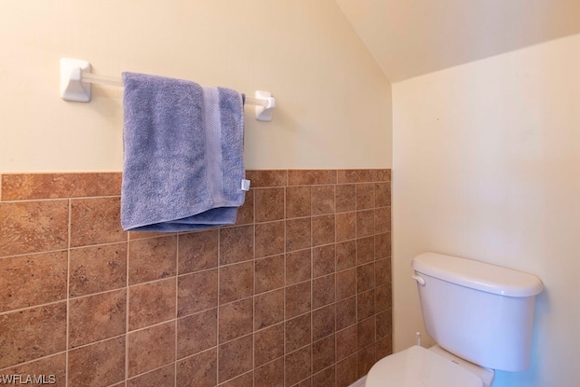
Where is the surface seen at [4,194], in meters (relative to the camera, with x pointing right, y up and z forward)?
(-0.68, 0.00, 0.63)

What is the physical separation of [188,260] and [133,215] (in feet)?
0.84

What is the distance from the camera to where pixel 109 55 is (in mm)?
752

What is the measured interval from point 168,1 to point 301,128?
2.03ft

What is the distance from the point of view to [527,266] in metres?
1.07

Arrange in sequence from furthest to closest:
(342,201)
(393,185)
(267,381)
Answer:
1. (393,185)
2. (342,201)
3. (267,381)

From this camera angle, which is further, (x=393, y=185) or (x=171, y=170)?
(x=393, y=185)

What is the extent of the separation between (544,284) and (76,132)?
1.66m

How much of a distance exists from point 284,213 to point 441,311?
78 centimetres

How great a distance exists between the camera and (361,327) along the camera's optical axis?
1.36m

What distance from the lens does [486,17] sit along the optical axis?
104 centimetres

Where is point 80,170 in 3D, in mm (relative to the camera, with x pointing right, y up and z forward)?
(-564, 63, 717)

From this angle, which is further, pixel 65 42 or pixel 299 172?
pixel 299 172

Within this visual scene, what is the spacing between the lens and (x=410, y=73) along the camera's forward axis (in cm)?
140

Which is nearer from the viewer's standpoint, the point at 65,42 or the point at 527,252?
the point at 65,42

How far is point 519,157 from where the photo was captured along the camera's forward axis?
1081 mm

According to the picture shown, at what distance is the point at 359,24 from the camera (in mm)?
1295

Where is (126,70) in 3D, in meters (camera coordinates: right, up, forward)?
(-0.48, 0.36, 0.77)

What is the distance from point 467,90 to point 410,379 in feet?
3.97

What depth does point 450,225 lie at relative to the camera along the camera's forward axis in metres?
1.30

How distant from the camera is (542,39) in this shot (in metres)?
1.01

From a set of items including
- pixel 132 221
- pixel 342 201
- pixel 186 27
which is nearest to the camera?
pixel 132 221

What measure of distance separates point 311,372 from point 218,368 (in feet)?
1.49
